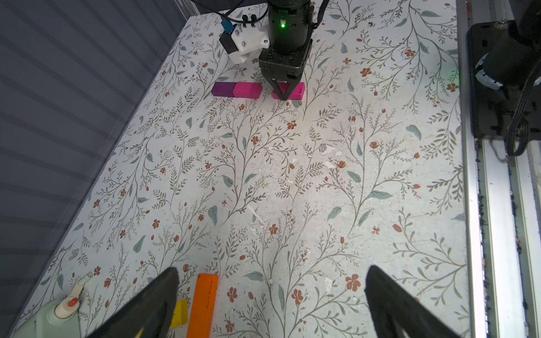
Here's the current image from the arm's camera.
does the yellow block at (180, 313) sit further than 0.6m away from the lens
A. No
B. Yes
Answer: A. No
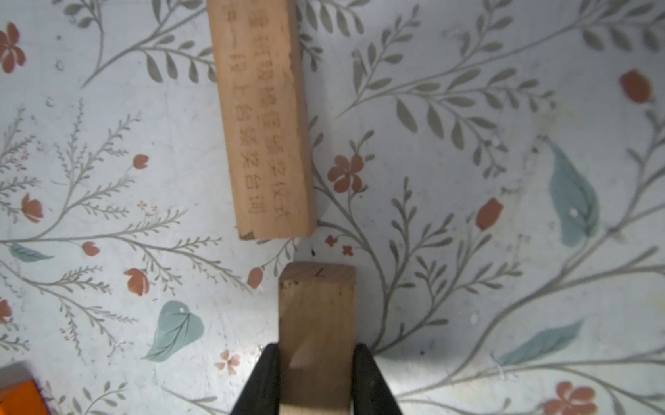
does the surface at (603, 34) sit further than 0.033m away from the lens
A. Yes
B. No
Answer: A. Yes
